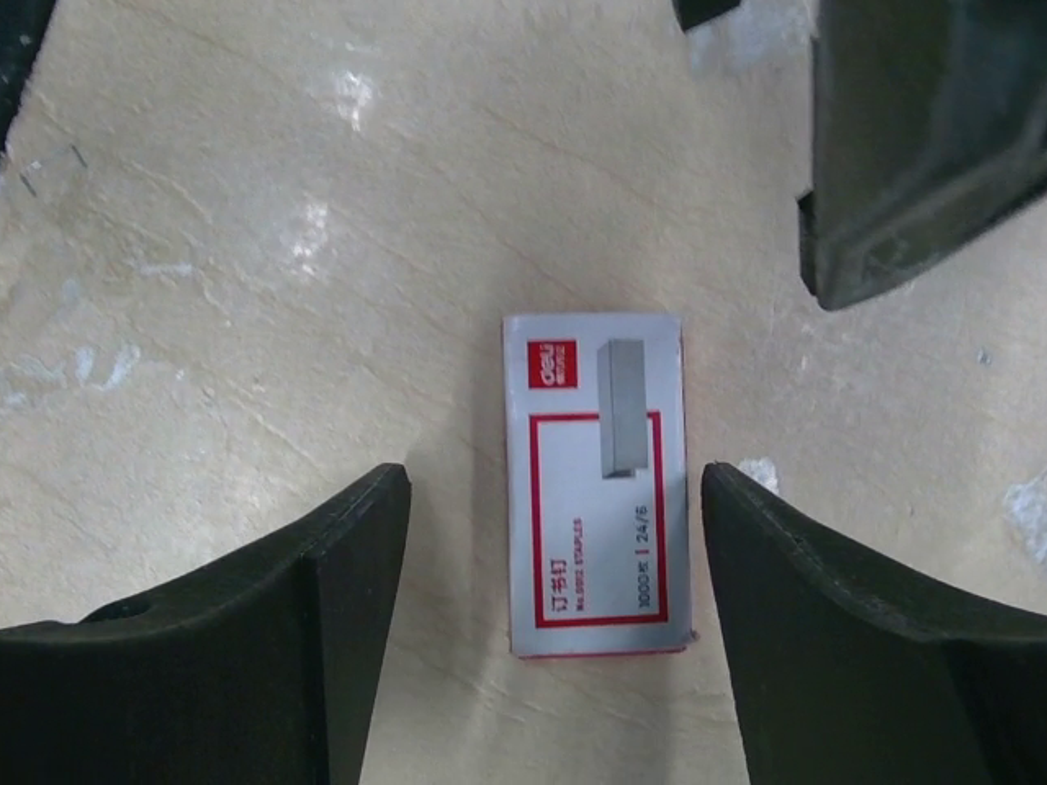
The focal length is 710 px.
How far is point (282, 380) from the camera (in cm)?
15.5
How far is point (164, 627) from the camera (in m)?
0.064
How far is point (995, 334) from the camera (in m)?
0.168
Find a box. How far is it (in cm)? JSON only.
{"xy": [593, 363], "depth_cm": 14.4}
